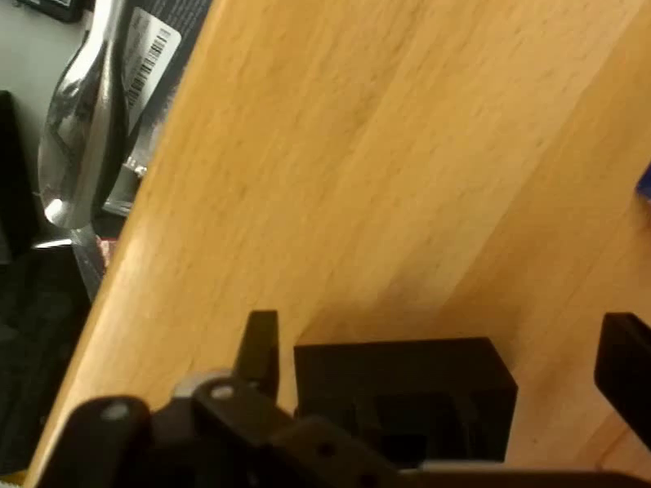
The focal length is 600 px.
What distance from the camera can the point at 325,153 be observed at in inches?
7.63

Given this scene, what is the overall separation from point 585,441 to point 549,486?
0.661 feet

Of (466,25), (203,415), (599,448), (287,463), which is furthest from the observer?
(599,448)

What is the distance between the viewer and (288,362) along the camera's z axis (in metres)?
0.227

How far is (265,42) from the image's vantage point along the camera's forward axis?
177mm

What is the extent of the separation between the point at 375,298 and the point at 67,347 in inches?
8.90

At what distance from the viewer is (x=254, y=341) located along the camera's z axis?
0.453 ft

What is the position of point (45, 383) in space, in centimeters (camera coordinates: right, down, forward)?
(-17.1, 8.5, 36.5)

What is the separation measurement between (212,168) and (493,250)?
0.339 feet

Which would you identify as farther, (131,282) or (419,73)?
(131,282)

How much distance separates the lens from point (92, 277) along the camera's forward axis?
33.5 cm

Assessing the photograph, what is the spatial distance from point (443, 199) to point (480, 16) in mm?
59

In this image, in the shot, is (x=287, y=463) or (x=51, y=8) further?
(x=51, y=8)

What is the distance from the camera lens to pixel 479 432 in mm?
196

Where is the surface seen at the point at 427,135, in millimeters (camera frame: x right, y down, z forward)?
(33, -35, 195)

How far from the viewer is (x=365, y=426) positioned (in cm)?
18.8

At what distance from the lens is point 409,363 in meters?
0.214

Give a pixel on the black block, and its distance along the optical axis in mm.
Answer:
[407, 366], 213 mm
